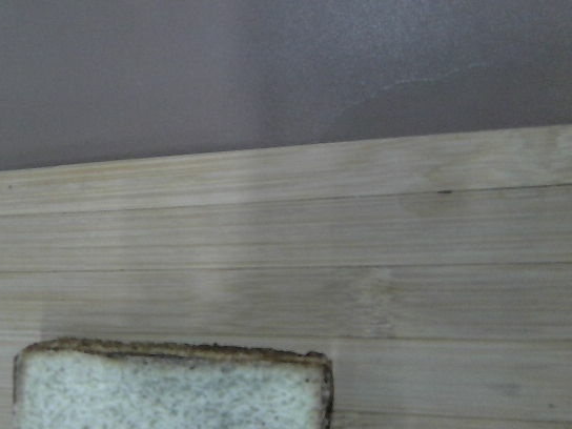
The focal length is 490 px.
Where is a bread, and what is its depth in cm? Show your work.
Location: (101, 396)
Edges: (14, 396), (331, 396)
Span in the image = 331 - 14 = 317 px
Physical span ≈ 11.2 cm
Distance from the camera = focal length · physical span / span in the image = 490 · 11.2 / 317 = 17.3 cm
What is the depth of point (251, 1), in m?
0.20
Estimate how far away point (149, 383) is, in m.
0.17
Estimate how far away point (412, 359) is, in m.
0.15
